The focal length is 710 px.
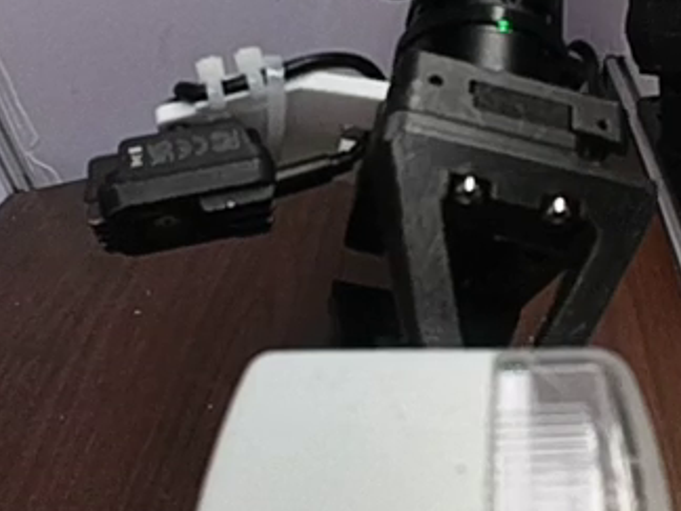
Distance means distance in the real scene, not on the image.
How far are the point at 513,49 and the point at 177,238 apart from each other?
116 millimetres

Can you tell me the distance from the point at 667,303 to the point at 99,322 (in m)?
0.410

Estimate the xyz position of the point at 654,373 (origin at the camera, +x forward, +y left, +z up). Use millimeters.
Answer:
(346, -165, -64)

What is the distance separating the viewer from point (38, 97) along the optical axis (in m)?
0.809

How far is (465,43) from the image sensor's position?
20.6cm

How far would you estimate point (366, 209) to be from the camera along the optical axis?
0.666 ft

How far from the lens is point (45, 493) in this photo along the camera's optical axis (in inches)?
15.84

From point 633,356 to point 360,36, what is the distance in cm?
45.7

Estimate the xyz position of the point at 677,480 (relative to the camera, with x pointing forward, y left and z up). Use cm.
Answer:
(29.0, -15.3, -10.7)

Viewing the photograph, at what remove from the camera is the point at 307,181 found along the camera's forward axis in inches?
8.28

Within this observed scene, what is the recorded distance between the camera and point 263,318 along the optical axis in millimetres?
482

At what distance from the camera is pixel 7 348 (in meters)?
0.546

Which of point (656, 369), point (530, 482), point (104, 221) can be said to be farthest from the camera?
point (656, 369)

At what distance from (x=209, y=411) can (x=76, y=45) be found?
52.2cm

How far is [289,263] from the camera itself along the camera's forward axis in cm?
52.7

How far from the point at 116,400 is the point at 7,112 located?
20.97 inches

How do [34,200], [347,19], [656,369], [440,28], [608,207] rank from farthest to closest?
[34,200] > [347,19] > [656,369] > [440,28] > [608,207]

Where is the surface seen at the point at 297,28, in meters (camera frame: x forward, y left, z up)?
(0.701, 0.048, 0.231)

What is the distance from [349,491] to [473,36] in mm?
177

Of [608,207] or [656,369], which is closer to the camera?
[608,207]

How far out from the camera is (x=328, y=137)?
205mm

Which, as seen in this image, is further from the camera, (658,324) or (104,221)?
(658,324)
